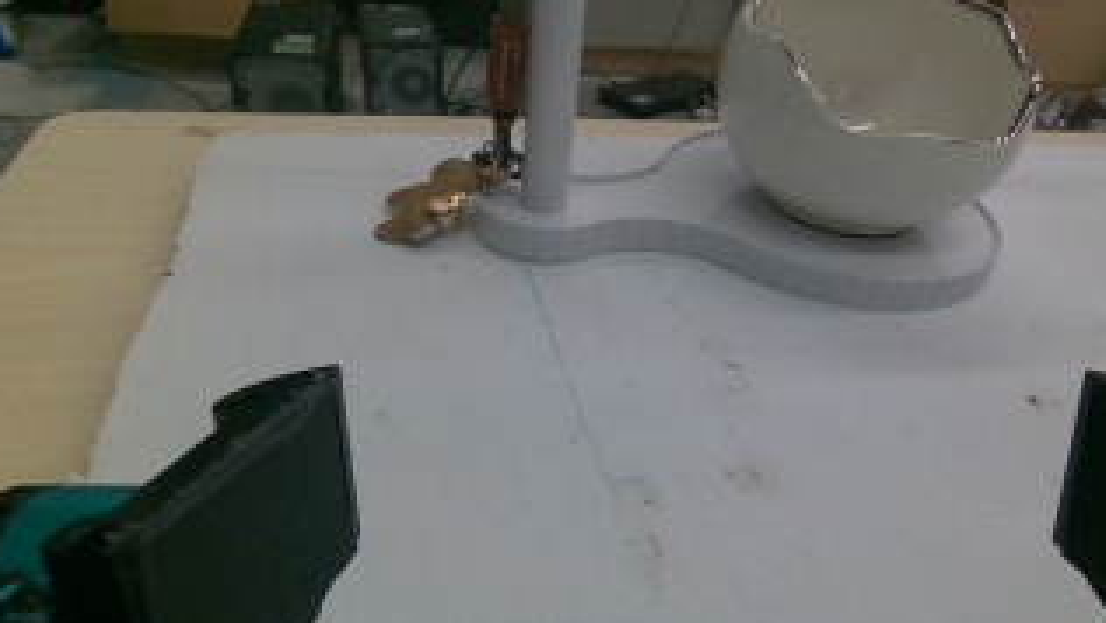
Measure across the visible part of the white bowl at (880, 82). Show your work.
True size ~ 12.5 cm
Edges: (746, 4), (992, 183)
Size in the image = sqrt((992 - 746)**2 + (183 - 4)**2) = 304 px
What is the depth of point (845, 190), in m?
0.30
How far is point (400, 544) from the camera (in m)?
0.19
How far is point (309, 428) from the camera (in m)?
0.08
